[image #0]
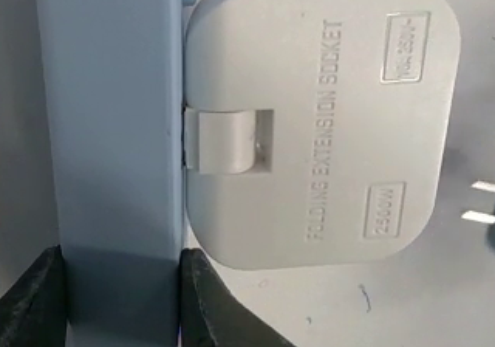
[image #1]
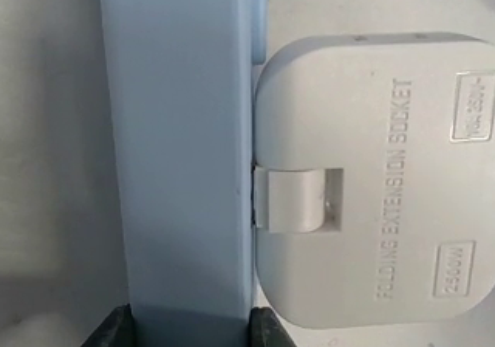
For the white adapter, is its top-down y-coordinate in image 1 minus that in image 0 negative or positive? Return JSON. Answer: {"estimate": "positive"}
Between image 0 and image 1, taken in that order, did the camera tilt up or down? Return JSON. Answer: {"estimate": "up"}
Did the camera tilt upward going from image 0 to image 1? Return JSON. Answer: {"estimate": "yes"}
